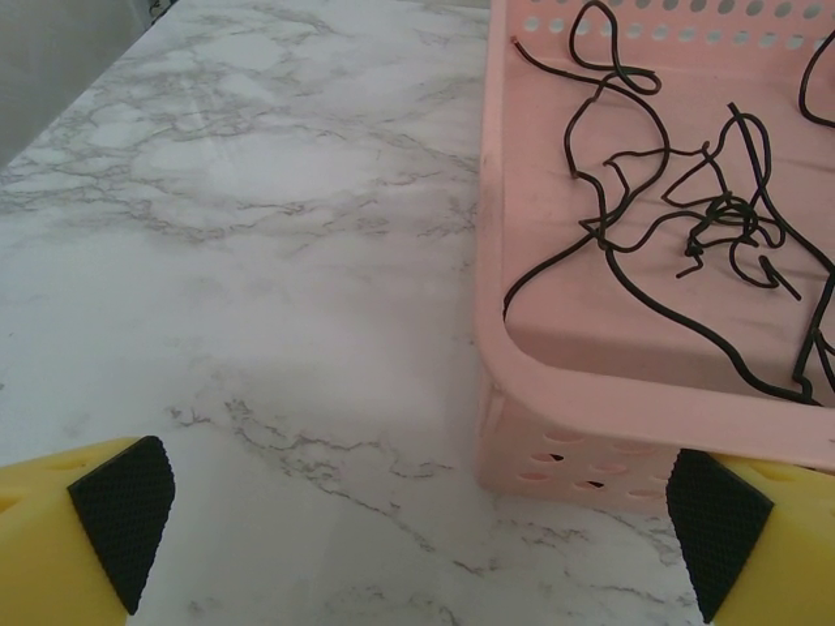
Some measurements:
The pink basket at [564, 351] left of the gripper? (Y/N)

N.

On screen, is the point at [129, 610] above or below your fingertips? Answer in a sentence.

In the photo, the point at [129, 610] is below the fingertips.

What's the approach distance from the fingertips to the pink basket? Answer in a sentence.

The fingertips would draw level with the pink basket after a forward move of 3.4 inches.

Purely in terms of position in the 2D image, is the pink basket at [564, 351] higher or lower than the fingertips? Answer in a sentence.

In the 2D image, the pink basket at [564, 351] appears higher than the fingertips.

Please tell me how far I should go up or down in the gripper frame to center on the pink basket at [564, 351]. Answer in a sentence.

For the arm to point straight at the pink basket at [564, 351], its up/down shift in the gripper's own frame is 1.2 inches down.

